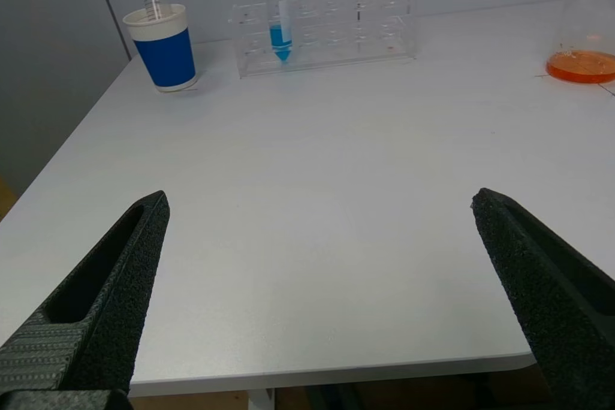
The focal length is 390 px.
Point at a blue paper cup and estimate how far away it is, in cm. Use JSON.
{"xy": [159, 35], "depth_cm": 45.9}
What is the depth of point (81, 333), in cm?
7.2
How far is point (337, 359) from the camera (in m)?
0.217
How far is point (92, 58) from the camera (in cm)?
76.3
